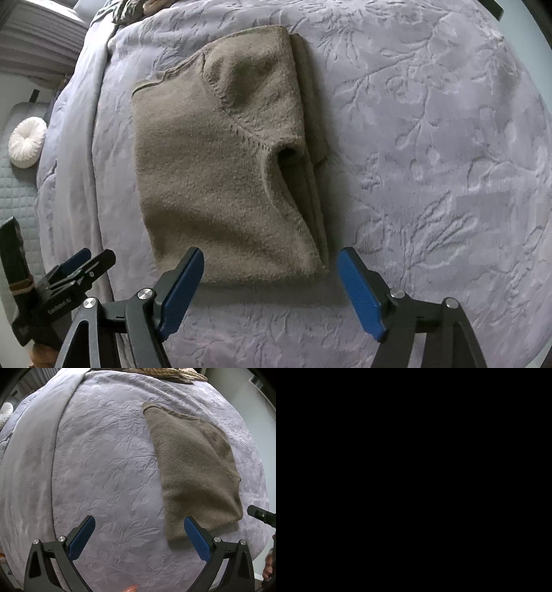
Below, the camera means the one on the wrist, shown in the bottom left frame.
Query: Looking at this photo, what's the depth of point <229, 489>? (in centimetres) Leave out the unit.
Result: 17.5
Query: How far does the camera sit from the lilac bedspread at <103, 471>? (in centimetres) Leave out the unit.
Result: 19.7
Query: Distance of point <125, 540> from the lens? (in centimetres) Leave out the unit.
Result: 17.2
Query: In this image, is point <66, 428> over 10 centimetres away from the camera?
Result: Yes
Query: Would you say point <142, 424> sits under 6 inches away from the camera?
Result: No
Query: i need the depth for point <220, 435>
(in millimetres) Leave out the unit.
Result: 195
